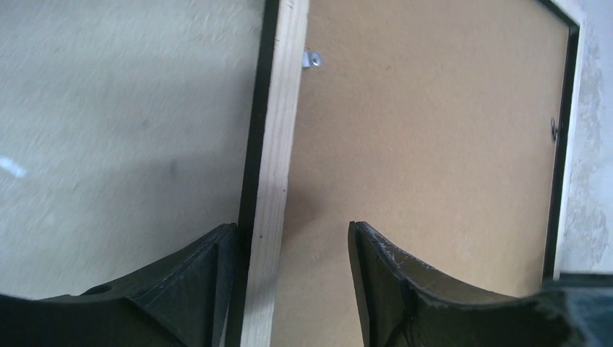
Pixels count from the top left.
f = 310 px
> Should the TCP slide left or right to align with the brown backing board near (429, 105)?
right
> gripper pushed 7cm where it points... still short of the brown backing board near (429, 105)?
yes
